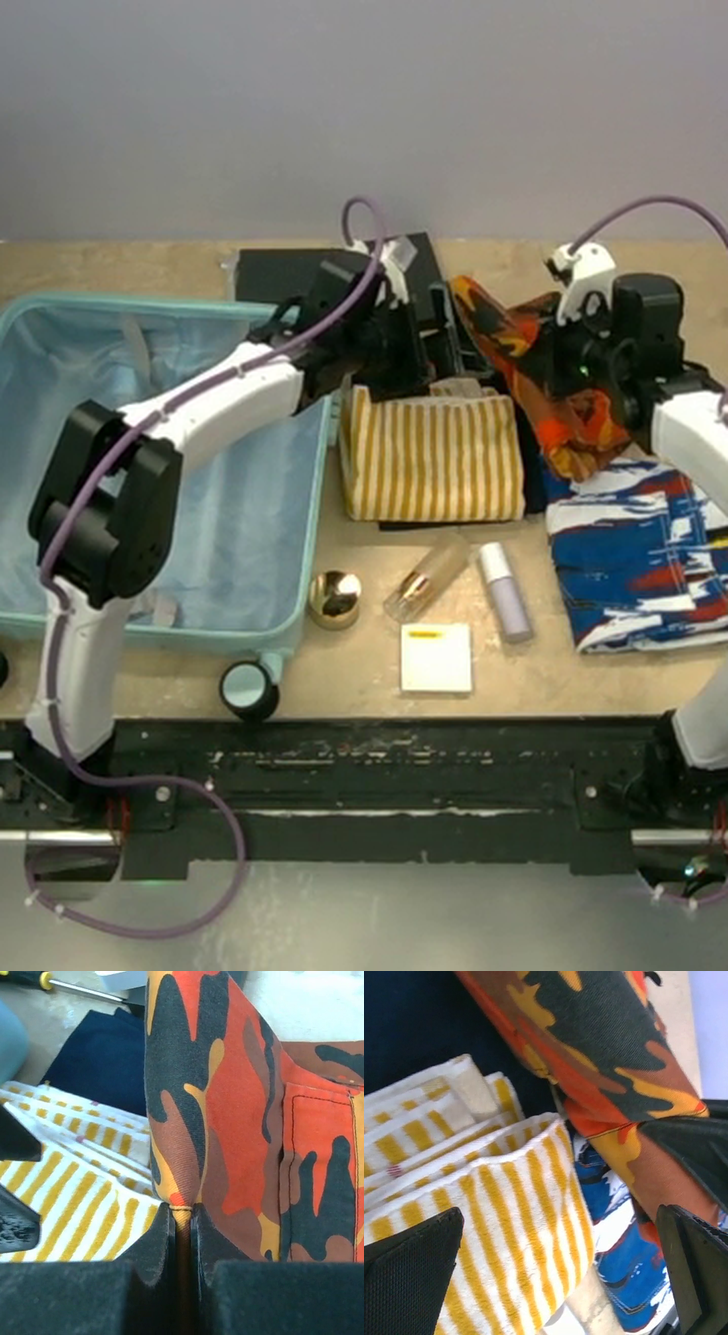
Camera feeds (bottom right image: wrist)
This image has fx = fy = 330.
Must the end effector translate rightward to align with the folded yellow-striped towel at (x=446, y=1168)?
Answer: No
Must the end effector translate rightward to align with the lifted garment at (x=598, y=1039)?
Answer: Yes
